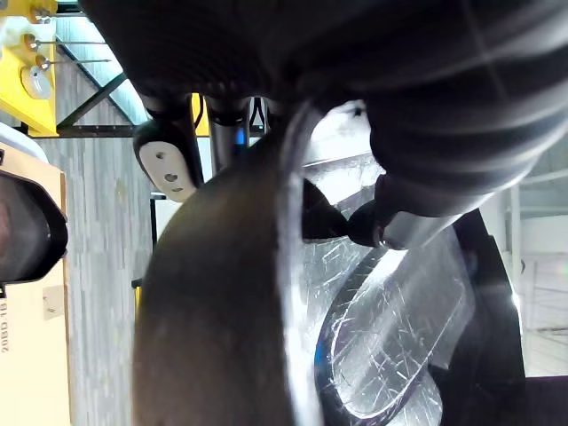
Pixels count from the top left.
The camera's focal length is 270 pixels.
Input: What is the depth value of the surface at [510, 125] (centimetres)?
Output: 5.1
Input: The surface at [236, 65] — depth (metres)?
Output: 0.064
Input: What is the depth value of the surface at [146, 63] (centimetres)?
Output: 6.6
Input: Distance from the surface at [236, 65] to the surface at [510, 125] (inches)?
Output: 2.3
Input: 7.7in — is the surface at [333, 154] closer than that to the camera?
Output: Yes.
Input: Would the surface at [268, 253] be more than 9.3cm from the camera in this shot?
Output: No.
